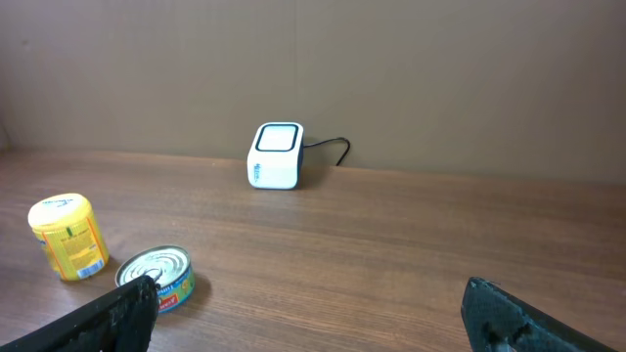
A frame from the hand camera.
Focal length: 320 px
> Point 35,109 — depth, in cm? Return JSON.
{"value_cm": 80.6}
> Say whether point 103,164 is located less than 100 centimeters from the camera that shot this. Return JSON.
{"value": true}
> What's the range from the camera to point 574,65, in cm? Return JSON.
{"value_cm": 48.8}
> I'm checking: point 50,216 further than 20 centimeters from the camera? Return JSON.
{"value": true}
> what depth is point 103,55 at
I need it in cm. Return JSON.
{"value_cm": 69.1}
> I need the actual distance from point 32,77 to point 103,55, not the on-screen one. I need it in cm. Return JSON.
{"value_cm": 23.4}
